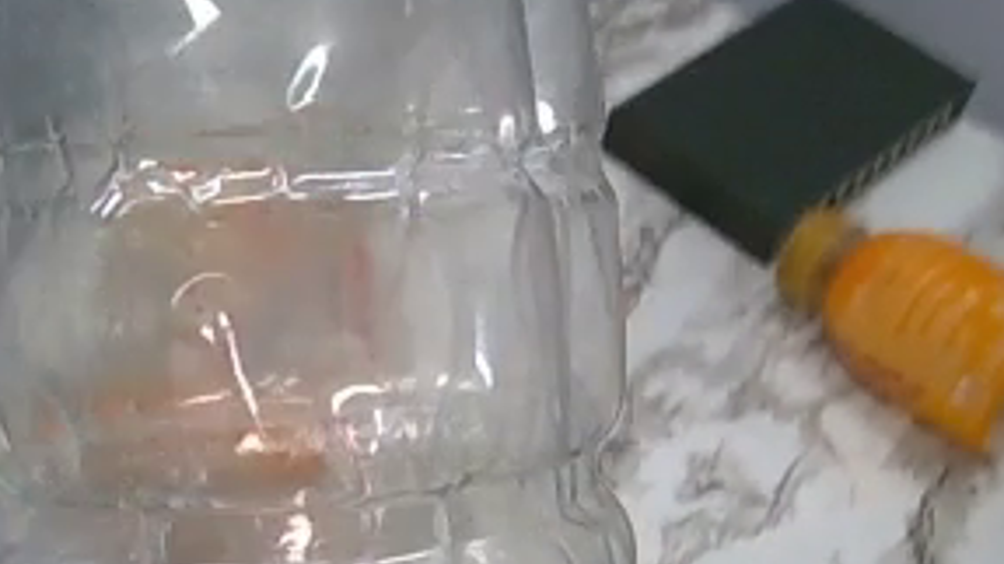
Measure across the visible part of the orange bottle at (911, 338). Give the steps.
Actual span ≈ 6.6 cm
Endpoints: (879, 395), (965, 246)
Span in pixels = √((965 - 879)² + (395 - 246)²) = 172 px
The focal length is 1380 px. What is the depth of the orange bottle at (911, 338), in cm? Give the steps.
Distance from the camera = focal length × actual span / span in pixels = 1380 × 6.6 / 172 = 53.0 cm
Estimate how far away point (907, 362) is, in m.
0.535
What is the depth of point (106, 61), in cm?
9.9
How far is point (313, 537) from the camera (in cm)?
10.2
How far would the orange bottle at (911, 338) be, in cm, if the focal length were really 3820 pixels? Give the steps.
Distance from the camera = focal length × actual span / span in pixels = 3820 × 6.6 / 172 = 146.6 cm
